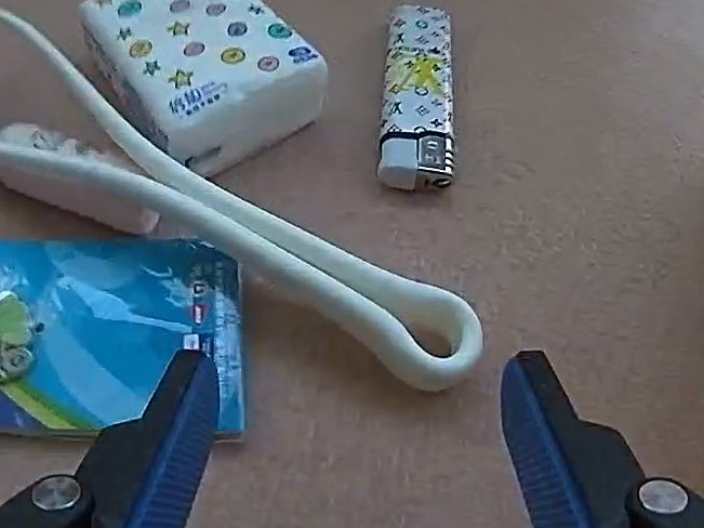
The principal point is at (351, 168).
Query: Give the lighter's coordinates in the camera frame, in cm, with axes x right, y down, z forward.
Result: (1.9, -1.9, 21.1)
